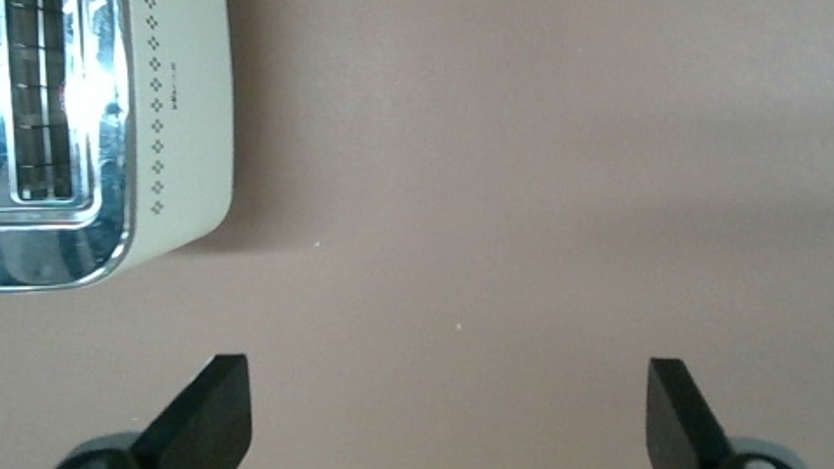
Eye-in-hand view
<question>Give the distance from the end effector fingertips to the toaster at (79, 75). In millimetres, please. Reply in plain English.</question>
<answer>Close to 348 millimeters.</answer>
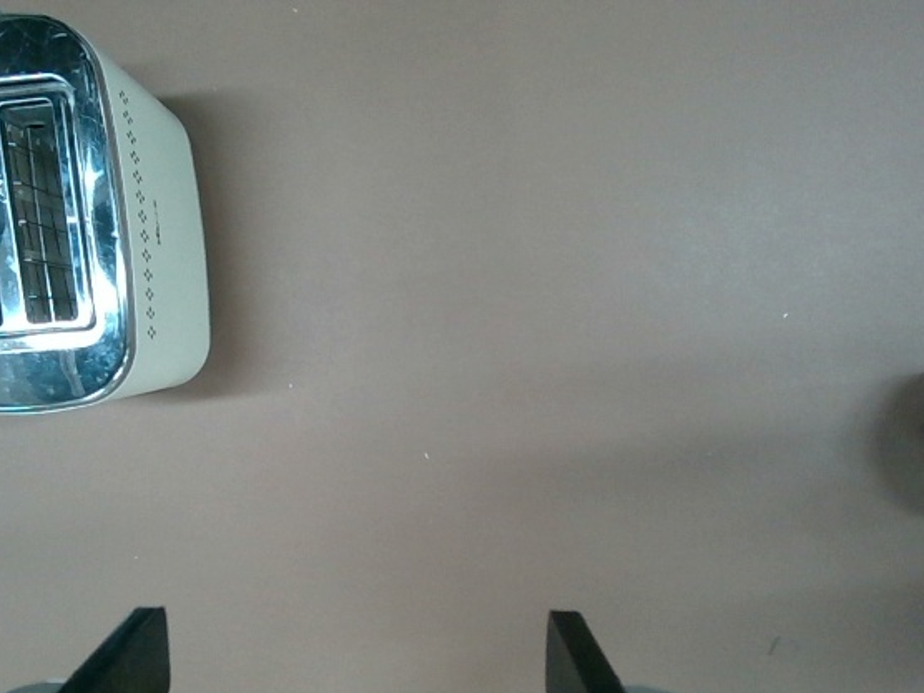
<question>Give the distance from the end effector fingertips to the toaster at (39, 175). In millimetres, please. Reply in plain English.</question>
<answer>Close to 419 millimeters.</answer>
